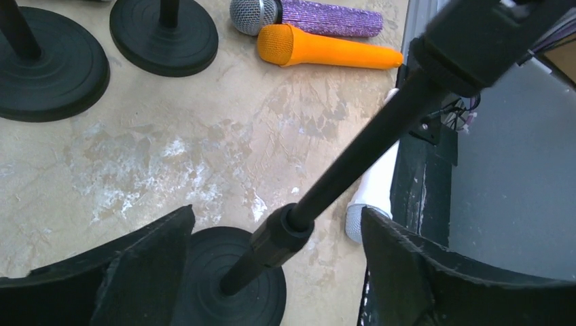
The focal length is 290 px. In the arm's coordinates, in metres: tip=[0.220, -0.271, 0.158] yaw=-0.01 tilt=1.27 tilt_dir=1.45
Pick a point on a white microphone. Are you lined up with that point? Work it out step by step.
White microphone: pixel (371, 197)
Spot straight below the gripper: (276, 213)
Gap right in the picture ≈ 0.143 m
Gap up in the picture ≈ 0.057 m
Picture right, in the arm's axes = (cos(yaw), sin(yaw)) = (cos(-0.01), sin(-0.01)) = (1.000, -0.010)
Picture up, in the arm's axes = (-sin(yaw), cos(yaw)) = (0.010, 1.000)
Move = gap right × picture right + gap up × picture up = 0.143 × (1.000, -0.010) + 0.057 × (0.010, 1.000) = (0.144, 0.056) m
Target = tip + move = (0.220, -0.271) + (0.144, 0.056) = (0.364, -0.215) m
Length of the move = √(0.144² + 0.056²) = 0.155 m
Lined up (within 0.02 m)? 0.155 ≥ 0.02, so no
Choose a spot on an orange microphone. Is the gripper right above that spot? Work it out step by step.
Orange microphone: pixel (289, 47)
Spot straight below the gripper: (276, 213)
Gap right in the picture ≈ 0.044 m
Gap up in the picture ≈ 0.224 m
Picture right, in the arm's axes = (cos(yaw), sin(yaw)) = (cos(-0.01), sin(-0.01)) = (1.000, -0.010)
Picture up, in the arm's axes = (-sin(yaw), cos(yaw)) = (0.010, 1.000)
Move = gap right × picture right + gap up × picture up = 0.044 × (1.000, -0.010) + 0.224 × (0.010, 1.000) = (0.046, 0.224) m
Target = tip + move = (0.220, -0.271) + (0.046, 0.224) = (0.266, -0.047) m
Length of the move = √(0.046² + 0.224²) = 0.229 m
Lined up (within 0.02 m)? 0.229 ≥ 0.02, so no
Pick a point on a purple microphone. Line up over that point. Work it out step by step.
Purple microphone: pixel (322, 20)
Spot straight below the gripper: (276, 213)
Gap right in the picture ≈ 0.093 m
Gap up in the picture ≈ 0.296 m
Picture right, in the arm's axes = (cos(yaw), sin(yaw)) = (cos(-0.01), sin(-0.01)) = (1.000, -0.010)
Picture up, in the arm's axes = (-sin(yaw), cos(yaw)) = (0.010, 1.000)
Move = gap right × picture right + gap up × picture up = 0.093 × (1.000, -0.010) + 0.296 × (0.010, 1.000) = (0.096, 0.295) m
Target = tip + move = (0.220, -0.271) + (0.096, 0.295) = (0.316, 0.024) m
Length of the move = √(0.096² + 0.295²) = 0.310 m
Lined up already (within 0.02 m)? 0.310 ≥ 0.02, so no
